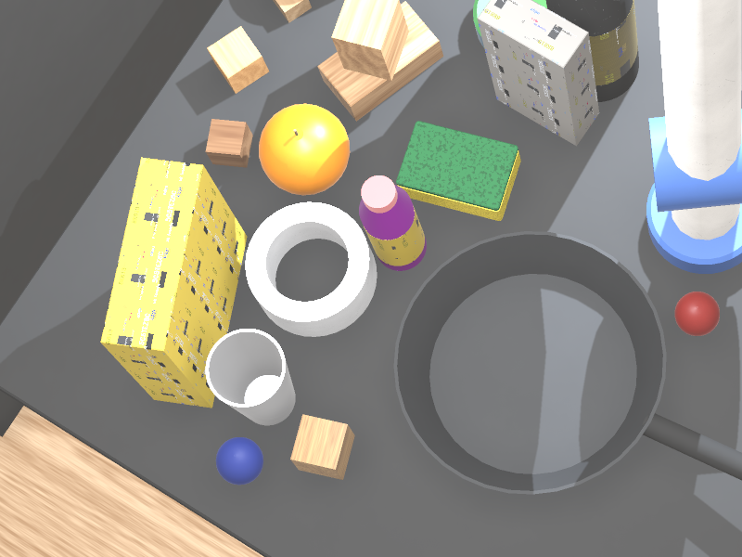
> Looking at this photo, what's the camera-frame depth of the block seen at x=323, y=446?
1.99 m
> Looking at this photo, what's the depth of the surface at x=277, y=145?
2.05 m
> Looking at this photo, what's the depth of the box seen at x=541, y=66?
1.95 m
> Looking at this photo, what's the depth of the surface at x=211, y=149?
2.10 m
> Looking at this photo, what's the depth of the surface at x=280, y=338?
2.07 m
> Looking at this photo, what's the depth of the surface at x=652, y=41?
2.11 m
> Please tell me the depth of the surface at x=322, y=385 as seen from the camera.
2.05 m
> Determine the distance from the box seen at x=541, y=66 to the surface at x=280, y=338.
0.35 m
